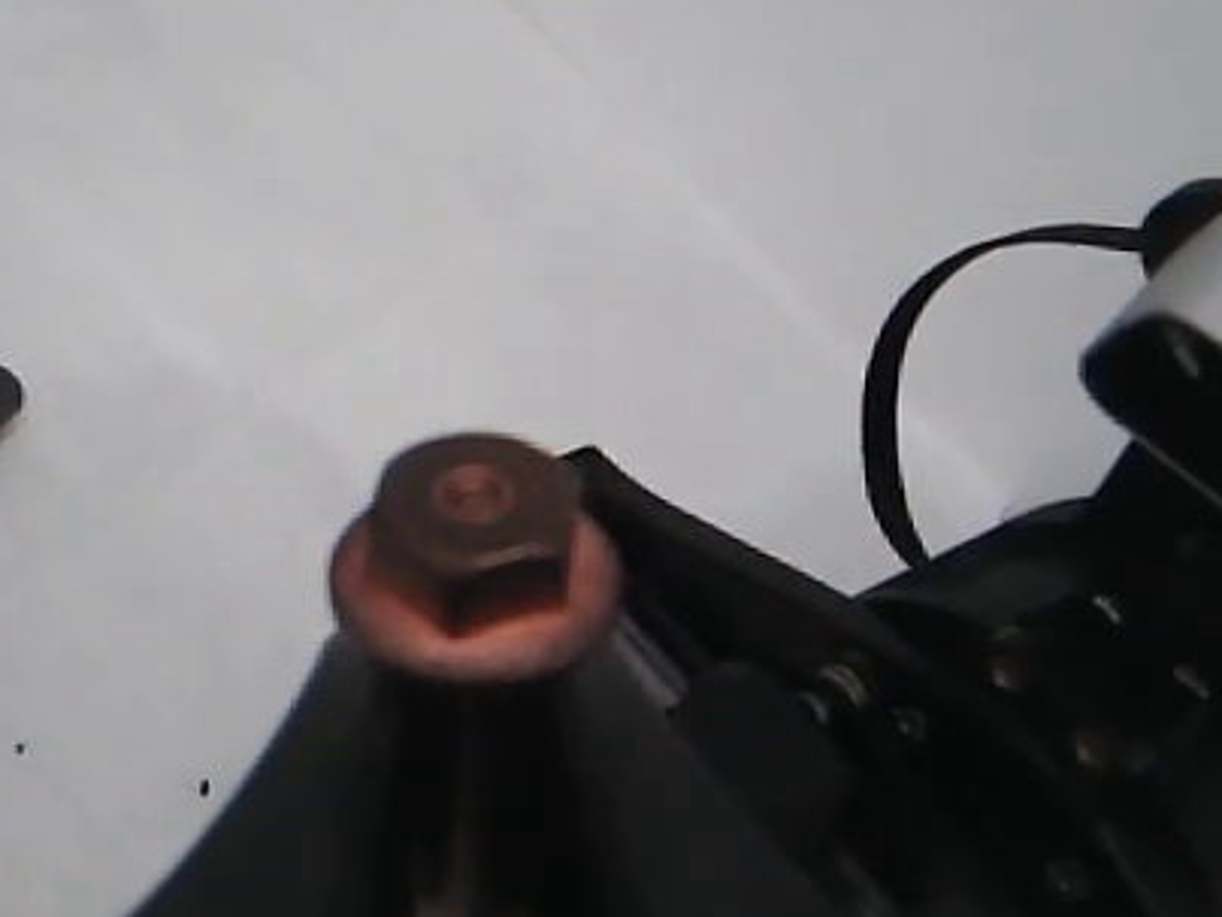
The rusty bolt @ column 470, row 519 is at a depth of 3.7in.
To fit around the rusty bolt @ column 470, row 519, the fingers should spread 0.5in.
